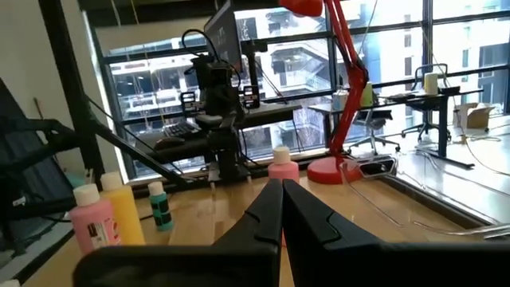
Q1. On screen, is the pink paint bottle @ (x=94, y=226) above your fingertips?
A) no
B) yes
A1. A) no

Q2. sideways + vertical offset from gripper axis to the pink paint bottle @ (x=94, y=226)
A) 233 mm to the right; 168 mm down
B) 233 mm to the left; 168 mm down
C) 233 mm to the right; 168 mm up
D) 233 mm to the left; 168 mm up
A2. B) 233 mm to the left; 168 mm down

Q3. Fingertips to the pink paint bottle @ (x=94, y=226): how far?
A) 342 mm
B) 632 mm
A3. A) 342 mm

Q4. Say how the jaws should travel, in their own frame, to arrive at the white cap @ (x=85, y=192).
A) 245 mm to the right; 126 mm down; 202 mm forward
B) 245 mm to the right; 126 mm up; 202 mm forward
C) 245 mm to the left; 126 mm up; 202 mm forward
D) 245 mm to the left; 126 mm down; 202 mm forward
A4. D) 245 mm to the left; 126 mm down; 202 mm forward

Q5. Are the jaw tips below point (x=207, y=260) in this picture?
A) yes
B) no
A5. B) no

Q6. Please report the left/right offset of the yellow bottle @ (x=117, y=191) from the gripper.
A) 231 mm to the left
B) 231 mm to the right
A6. A) 231 mm to the left

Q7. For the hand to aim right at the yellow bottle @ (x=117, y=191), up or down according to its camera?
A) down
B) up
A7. A) down

